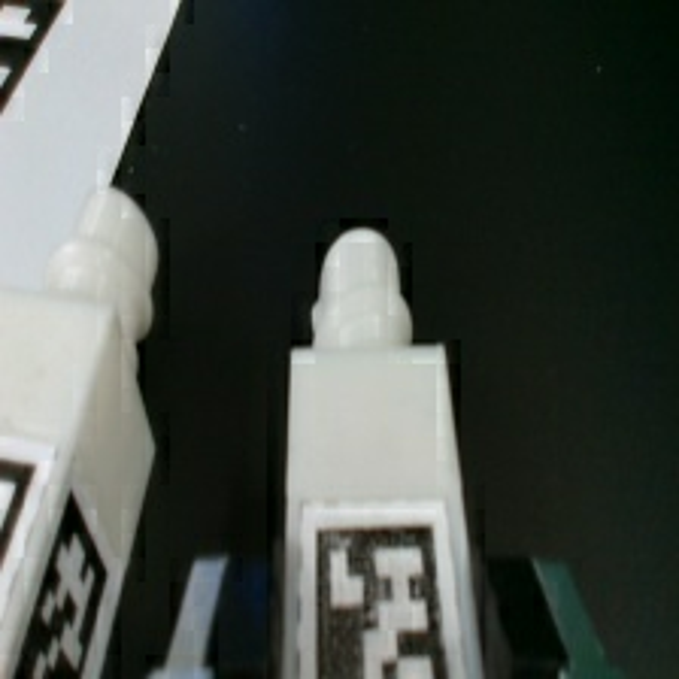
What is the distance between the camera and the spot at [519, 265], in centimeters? approximately 14.7 centimeters
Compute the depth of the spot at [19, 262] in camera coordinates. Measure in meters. approximately 0.138 meters
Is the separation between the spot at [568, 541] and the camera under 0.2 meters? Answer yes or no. yes
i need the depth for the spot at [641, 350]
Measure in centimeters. approximately 13.5 centimeters
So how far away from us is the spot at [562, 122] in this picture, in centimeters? approximately 17.6 centimeters
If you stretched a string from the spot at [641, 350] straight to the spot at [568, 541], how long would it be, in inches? approximately 1.8 inches
